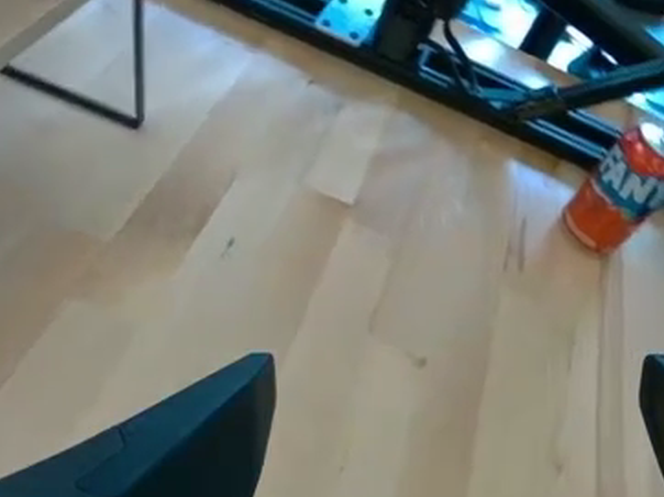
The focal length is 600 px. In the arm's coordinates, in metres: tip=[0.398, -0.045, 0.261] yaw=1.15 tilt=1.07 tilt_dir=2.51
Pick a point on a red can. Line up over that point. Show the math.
Red can: at (646, 167)
Going straight down, the gripper lands: below the picture
Offset right in the picture ~ 0.259 m
Offset up in the picture ~ 0.322 m
Picture right, in the arm's axes = (cos(yaw), sin(yaw)) = (cos(1.15), sin(1.15)) = (0.408, 0.913)
Picture up, in the arm's axes = (-sin(yaw), cos(yaw)) = (-0.913, 0.408)
Move = offset right * picture right + offset up * picture up = 0.259 * (0.408, 0.913) + 0.322 * (-0.913, 0.408) = (-0.188, 0.368) m
Target = tip + move = (0.398, -0.045) + (-0.188, 0.368) = (0.210, 0.323) m
Length of the move = sqrt((-0.188)**2 + 0.368**2) = 0.413 m
Lined up before moving (within 0.02 m)? 0.413 >= 0.02, so no
